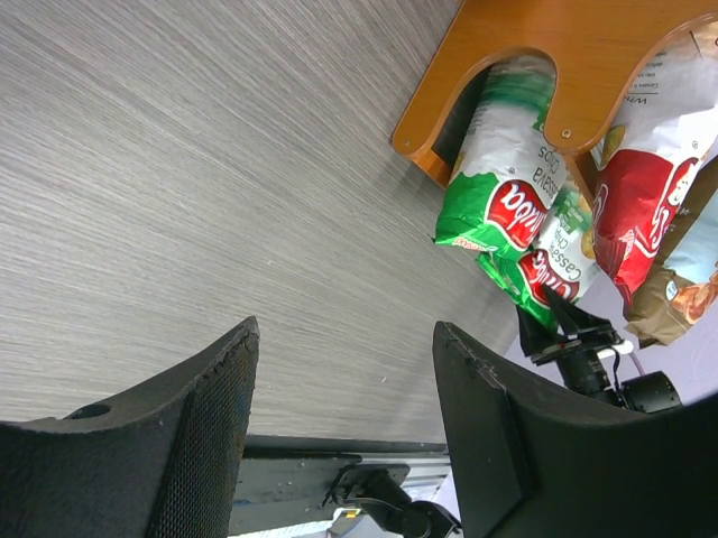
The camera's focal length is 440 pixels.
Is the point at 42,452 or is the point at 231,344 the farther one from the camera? the point at 231,344
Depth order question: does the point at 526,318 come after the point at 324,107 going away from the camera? yes
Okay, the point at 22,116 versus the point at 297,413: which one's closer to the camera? the point at 22,116
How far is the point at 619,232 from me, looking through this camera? ~28.3cm
